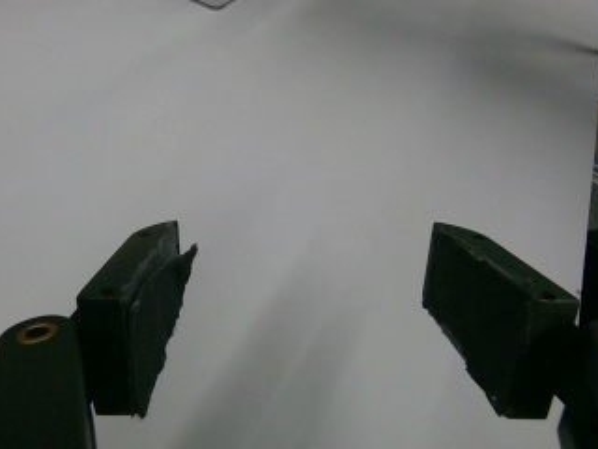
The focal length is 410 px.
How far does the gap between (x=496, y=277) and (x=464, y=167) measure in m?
0.22

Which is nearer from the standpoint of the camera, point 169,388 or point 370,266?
point 169,388

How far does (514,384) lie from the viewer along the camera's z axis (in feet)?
0.25

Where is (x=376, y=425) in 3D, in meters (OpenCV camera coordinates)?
(0.033, 0.086, 0.176)

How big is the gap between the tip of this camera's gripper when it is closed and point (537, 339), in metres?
0.06

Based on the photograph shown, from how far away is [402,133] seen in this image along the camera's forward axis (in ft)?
0.94

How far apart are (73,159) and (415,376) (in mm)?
220

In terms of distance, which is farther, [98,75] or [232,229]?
[98,75]

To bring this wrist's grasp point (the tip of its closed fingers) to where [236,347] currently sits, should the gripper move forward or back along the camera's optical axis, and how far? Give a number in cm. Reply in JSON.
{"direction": "forward", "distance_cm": 7.1}

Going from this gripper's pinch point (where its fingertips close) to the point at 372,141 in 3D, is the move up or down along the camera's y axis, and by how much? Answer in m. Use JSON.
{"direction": "up", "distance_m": 0.064}

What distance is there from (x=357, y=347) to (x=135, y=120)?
193mm

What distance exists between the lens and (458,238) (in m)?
0.09

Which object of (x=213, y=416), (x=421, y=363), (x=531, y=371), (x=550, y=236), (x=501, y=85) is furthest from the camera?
(x=501, y=85)

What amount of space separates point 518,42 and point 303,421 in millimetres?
387

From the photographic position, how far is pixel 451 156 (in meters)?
0.28

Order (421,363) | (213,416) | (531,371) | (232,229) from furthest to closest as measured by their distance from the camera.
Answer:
(232,229) → (421,363) → (213,416) → (531,371)

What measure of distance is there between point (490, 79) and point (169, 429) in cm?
34.4

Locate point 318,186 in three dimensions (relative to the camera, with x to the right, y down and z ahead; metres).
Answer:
(0.011, -0.023, 0.248)

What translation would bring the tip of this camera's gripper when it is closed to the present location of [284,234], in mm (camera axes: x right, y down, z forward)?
(-9, -2, 110)

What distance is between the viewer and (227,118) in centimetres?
26.9

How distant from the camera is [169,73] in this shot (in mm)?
287

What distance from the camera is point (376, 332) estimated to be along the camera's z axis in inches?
7.91

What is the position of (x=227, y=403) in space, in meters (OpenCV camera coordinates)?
(-0.031, 0.076, 0.171)

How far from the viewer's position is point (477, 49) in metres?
0.37

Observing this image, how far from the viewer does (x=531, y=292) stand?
72mm

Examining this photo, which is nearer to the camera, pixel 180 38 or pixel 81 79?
pixel 81 79

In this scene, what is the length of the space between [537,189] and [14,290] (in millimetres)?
311
